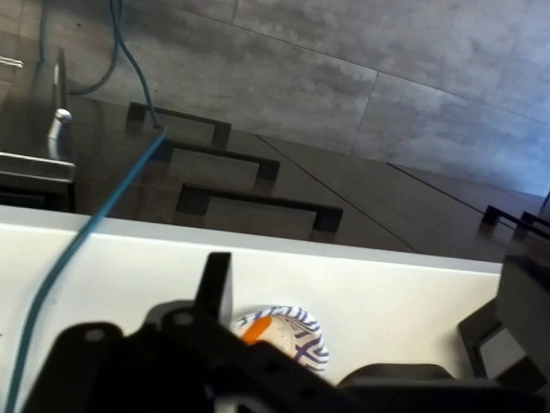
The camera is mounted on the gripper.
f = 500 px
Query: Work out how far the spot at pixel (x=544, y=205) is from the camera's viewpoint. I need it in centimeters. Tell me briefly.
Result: Depth: 141.3 cm.
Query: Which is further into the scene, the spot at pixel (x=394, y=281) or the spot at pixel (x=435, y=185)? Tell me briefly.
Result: The spot at pixel (x=435, y=185), I'd say.
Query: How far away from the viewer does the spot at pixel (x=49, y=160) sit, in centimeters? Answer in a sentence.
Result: Its depth is about 44.2 cm.
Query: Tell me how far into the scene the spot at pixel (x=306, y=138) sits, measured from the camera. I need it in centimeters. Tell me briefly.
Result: About 143.9 cm from the camera.
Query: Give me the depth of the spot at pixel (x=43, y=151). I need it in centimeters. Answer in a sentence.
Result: It's roughly 45.5 cm from the lens.
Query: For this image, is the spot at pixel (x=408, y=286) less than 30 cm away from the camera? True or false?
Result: false
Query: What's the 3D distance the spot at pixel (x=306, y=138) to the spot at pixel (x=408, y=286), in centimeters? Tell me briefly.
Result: 90.6 cm or so.
